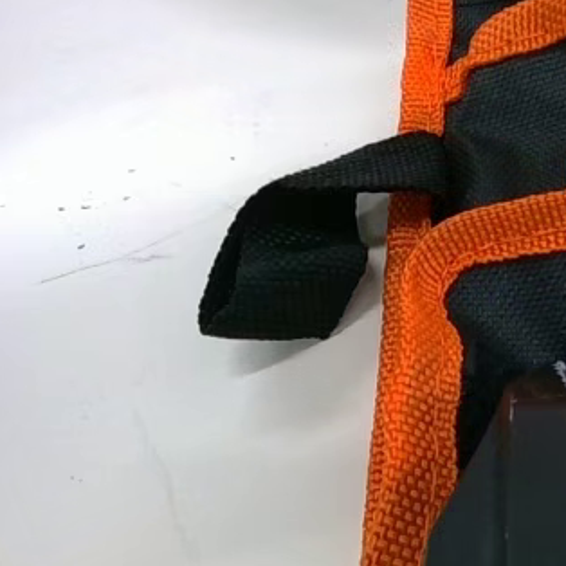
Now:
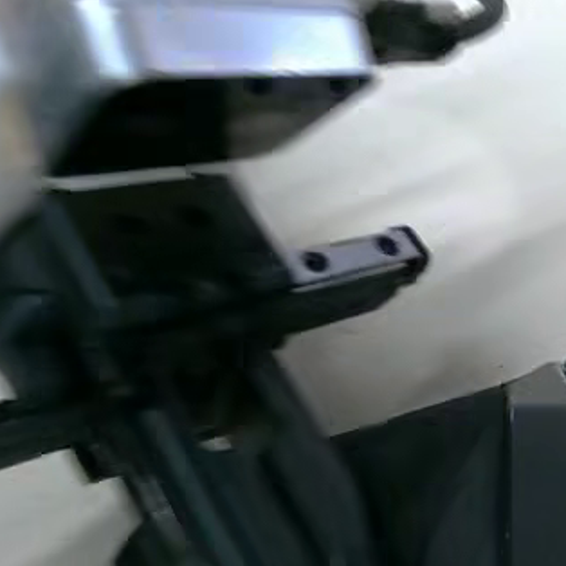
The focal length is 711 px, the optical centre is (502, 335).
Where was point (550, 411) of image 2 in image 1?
on the gripper
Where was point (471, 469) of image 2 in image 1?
on the gripper
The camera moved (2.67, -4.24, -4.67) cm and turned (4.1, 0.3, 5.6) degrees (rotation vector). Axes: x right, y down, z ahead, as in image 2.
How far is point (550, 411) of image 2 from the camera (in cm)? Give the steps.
Match in image 1: it moves with the camera, so can't triangulate
Depth ≈ 7.5 cm
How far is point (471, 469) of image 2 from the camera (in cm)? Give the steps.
Match in image 1: it moves with the camera, so can't triangulate
Depth ≈ 7.2 cm
